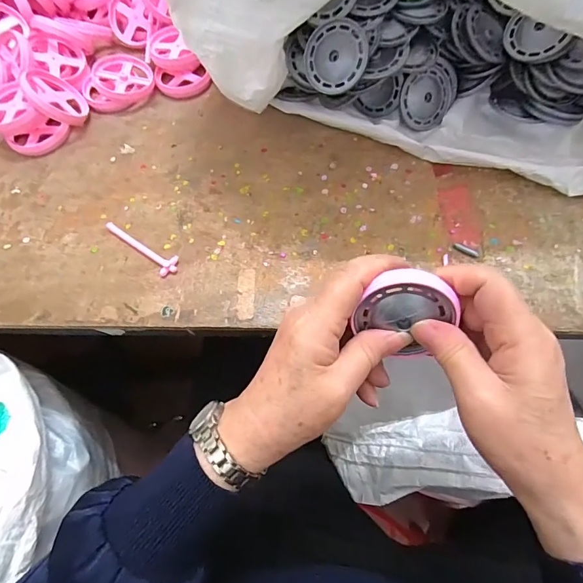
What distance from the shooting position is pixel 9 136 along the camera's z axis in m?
0.426

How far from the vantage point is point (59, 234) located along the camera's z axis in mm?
377

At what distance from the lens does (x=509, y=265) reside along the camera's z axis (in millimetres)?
341

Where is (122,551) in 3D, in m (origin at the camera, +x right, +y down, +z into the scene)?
(-0.099, 0.152, 0.231)

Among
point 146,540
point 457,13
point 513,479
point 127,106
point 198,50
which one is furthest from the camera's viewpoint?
point 127,106

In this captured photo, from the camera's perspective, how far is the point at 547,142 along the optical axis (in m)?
0.391

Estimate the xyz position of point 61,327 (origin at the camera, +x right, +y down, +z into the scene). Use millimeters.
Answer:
(-197, 31, 341)

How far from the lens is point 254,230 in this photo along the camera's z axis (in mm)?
368

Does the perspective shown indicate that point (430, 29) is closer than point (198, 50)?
No

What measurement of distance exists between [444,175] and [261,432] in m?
0.303

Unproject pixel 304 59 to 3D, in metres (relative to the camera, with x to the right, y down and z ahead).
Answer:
(0.012, -0.210, 0.364)

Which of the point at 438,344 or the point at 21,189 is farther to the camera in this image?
the point at 21,189

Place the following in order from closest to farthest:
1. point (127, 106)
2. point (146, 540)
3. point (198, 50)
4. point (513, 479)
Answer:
point (513, 479), point (146, 540), point (198, 50), point (127, 106)

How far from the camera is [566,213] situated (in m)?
0.364

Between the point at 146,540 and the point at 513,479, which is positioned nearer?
the point at 513,479

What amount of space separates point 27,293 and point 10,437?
12.4 cm

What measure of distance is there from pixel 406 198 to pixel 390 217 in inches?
1.07

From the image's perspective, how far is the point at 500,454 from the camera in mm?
206

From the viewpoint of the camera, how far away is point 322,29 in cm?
35.3

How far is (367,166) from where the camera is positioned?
1.301 feet

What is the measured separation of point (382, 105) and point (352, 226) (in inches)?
5.69

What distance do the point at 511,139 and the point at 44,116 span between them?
488mm

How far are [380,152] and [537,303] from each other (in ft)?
0.666
